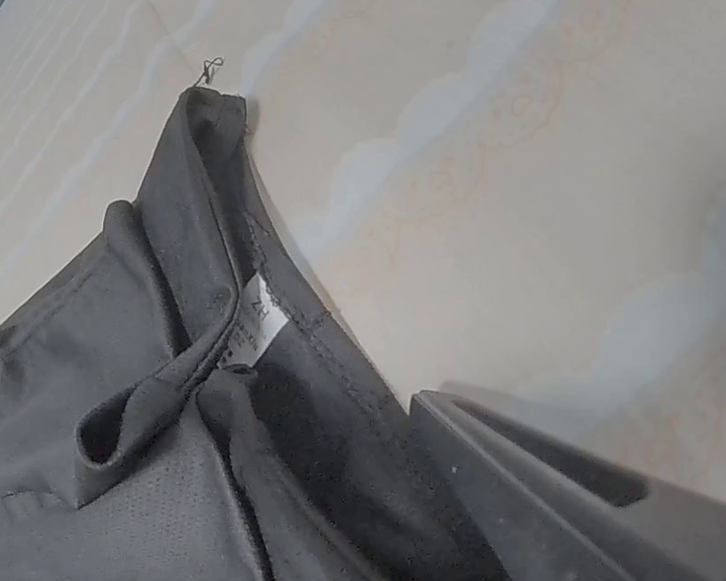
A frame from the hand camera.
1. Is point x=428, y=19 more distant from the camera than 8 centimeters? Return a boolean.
true
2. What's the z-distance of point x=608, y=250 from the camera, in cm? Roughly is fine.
10 centimeters
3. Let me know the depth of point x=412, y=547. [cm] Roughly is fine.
10 centimeters
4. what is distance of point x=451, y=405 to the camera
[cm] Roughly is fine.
10 centimeters
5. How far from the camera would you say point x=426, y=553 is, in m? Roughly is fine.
0.10 meters
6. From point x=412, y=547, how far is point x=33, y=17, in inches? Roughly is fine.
29 inches
